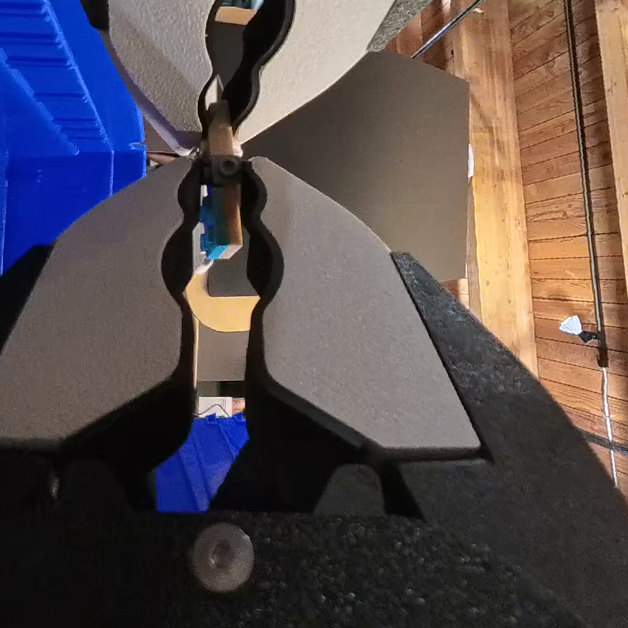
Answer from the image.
The spot at (272, 308) appears at a camera distance of 8 cm.
The image puts the spot at (313, 117) at a depth of 55 cm.
The spot at (355, 41) lies at roughly 11 cm from the camera.
The spot at (281, 346) sits 8 cm from the camera.
